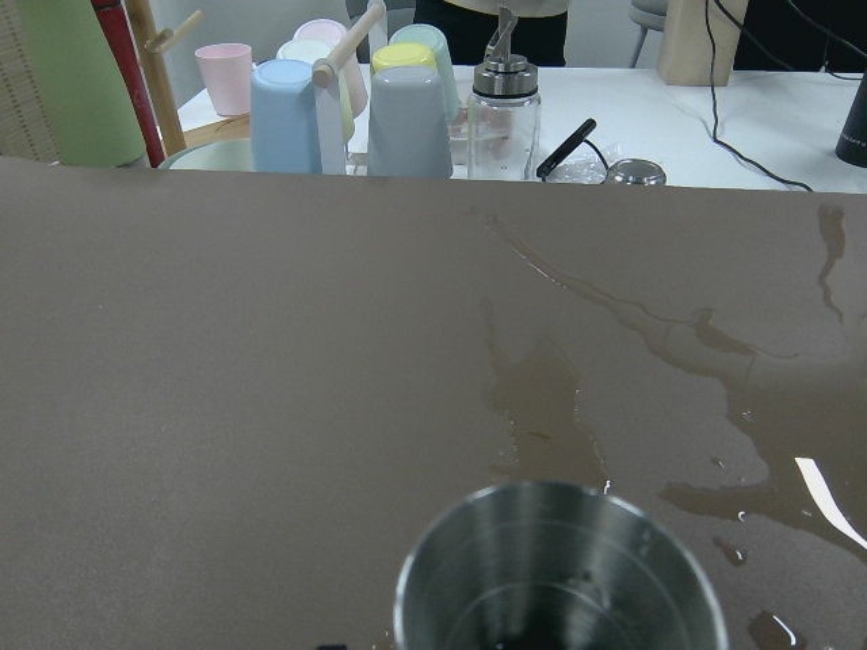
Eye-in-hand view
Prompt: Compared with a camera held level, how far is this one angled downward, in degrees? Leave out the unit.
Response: 38

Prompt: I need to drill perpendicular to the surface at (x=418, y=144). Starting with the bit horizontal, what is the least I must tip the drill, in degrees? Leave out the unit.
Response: 10

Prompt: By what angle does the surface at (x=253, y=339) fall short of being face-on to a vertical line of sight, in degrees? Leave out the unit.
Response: 0

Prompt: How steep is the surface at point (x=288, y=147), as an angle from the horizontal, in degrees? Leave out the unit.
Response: 88

